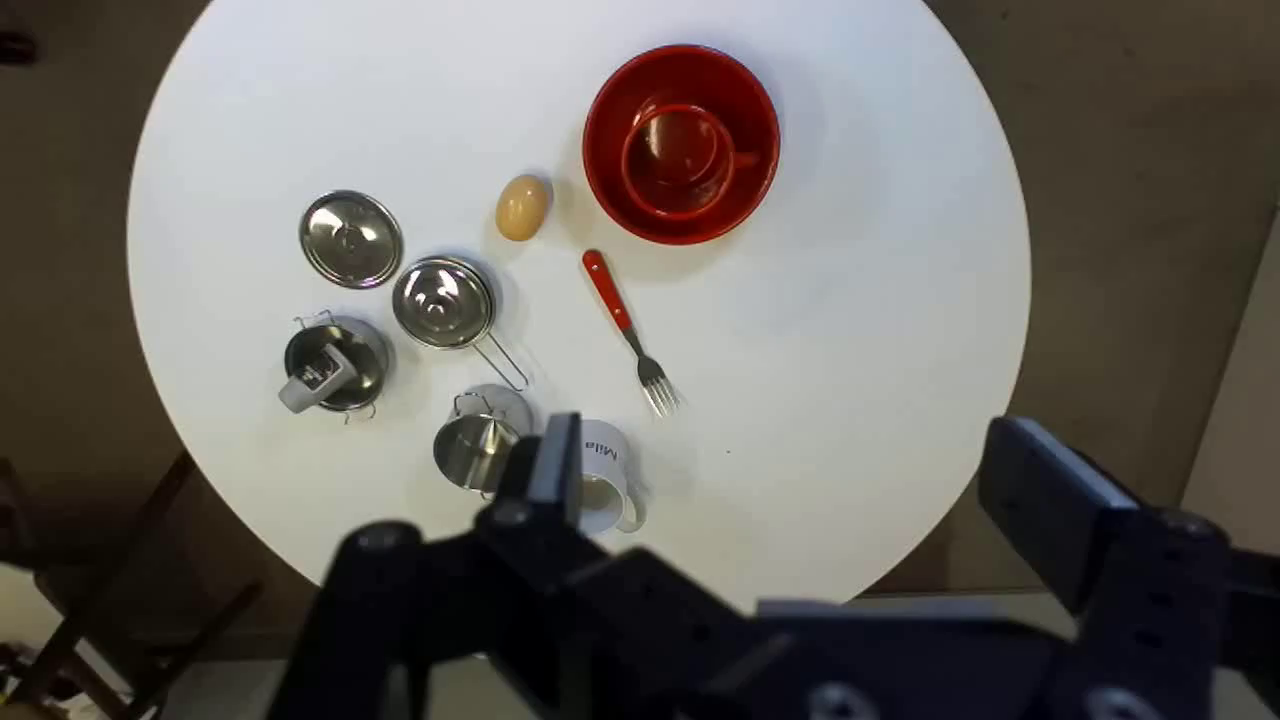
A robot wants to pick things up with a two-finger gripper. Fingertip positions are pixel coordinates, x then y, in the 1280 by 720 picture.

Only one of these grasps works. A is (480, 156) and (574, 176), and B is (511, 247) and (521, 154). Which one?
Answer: B

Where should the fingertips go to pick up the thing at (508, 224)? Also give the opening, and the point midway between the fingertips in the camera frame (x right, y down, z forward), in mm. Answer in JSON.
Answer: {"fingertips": [[491, 194], [557, 213]], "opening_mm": 61, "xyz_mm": [-109, -145, 667]}

